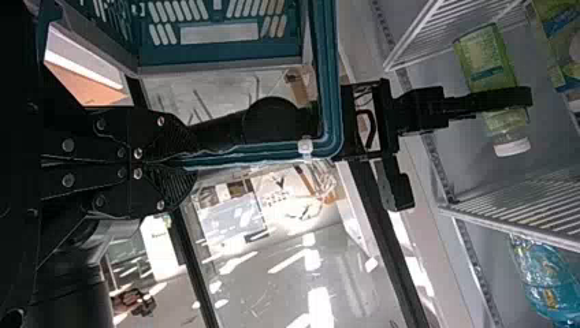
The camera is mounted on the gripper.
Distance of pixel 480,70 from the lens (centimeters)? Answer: 41.4 centimeters
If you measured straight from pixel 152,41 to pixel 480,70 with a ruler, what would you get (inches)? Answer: 17.9 inches
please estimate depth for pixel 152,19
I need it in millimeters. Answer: 385 millimeters
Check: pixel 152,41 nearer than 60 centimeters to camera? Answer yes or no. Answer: Yes
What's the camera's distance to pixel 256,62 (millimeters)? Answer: 416 millimeters
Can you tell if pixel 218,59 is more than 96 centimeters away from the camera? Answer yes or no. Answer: No
